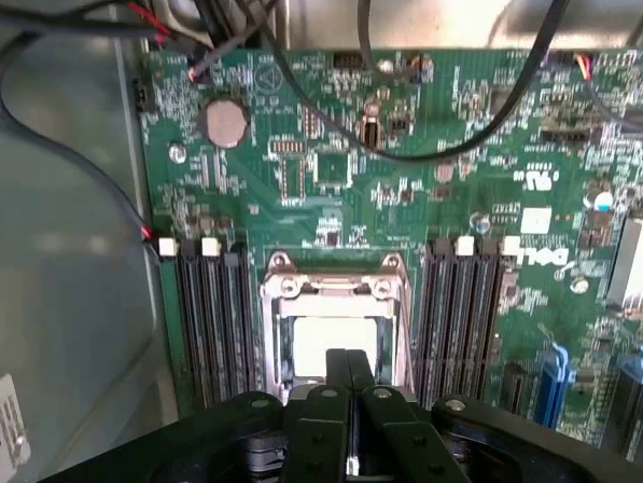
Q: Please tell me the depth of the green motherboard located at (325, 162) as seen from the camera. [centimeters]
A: 19.8 cm
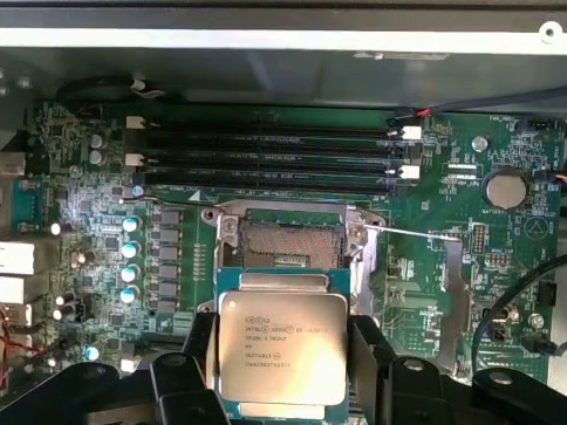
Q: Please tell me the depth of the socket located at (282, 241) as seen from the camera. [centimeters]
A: 25.9 cm
